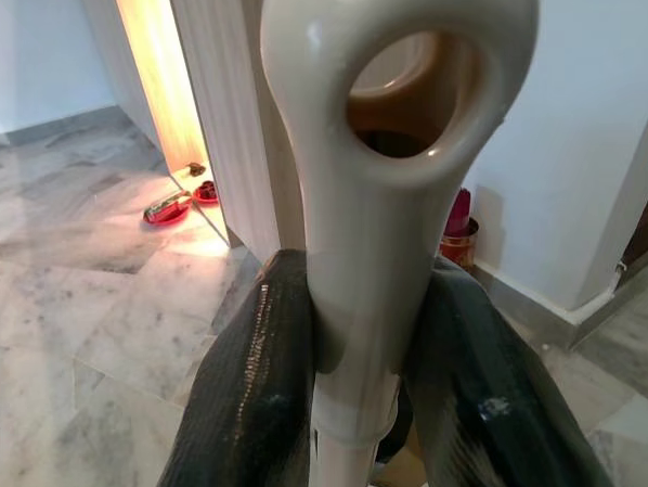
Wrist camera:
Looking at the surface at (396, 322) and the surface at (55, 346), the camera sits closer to the surface at (396, 322).
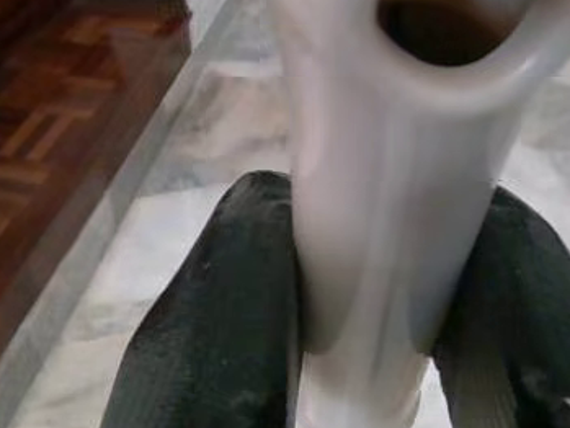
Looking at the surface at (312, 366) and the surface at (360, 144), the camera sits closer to the surface at (360, 144).
